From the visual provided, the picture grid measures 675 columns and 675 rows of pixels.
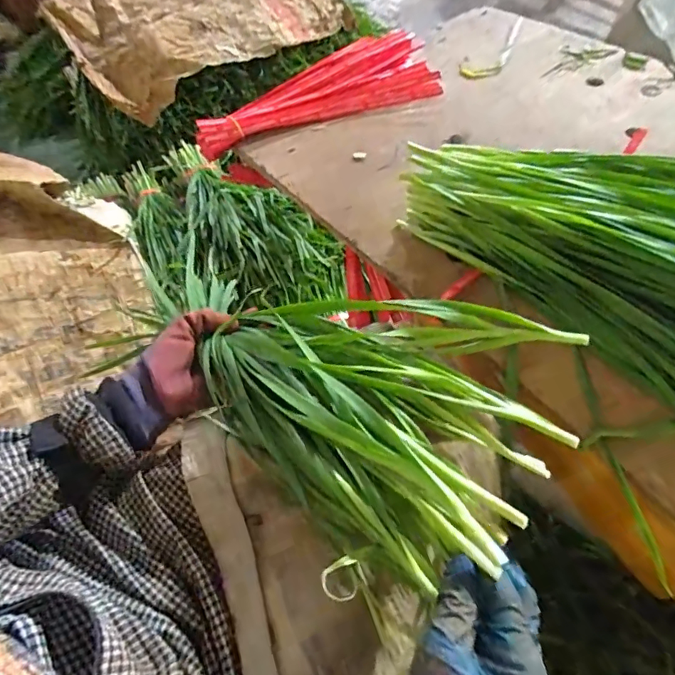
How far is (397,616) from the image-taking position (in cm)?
32.9

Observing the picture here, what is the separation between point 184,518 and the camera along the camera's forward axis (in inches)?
14.84

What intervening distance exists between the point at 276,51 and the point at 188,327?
982 mm

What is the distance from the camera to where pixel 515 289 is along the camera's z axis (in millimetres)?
444

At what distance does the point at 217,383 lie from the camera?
402mm

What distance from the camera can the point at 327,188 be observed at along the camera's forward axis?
568 millimetres

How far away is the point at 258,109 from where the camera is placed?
0.62 m

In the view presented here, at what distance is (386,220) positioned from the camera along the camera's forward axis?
52.5cm

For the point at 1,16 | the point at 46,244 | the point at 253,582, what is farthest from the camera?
the point at 1,16

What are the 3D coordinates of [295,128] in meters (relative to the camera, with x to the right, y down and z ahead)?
(-0.057, -0.282, 0.629)

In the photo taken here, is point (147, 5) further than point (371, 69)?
Yes

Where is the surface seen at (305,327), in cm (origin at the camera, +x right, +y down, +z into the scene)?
(-3.0, -0.9, 43.2)

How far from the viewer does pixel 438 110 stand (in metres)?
0.62

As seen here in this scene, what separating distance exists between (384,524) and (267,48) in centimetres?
118.3

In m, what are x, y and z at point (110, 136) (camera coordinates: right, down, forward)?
(-0.559, -0.495, 1.147)

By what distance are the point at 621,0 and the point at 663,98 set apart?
4.150 ft

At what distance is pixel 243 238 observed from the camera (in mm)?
803

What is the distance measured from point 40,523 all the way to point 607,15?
6.271 ft

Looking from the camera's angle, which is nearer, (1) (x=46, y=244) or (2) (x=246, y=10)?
(1) (x=46, y=244)

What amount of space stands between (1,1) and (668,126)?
78.27 inches

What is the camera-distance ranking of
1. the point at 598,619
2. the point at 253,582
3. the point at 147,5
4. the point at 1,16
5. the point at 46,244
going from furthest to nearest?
the point at 1,16 → the point at 147,5 → the point at 46,244 → the point at 598,619 → the point at 253,582

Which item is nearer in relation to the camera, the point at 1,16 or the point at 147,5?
the point at 147,5

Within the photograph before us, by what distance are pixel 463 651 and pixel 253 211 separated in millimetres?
743
